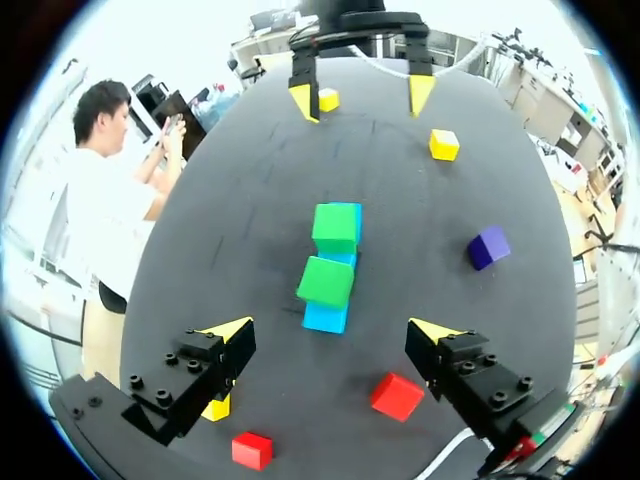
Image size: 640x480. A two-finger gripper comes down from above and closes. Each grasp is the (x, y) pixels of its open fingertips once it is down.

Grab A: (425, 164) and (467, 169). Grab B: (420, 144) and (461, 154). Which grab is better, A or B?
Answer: B

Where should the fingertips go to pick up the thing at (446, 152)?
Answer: [[424, 148], [458, 151]]

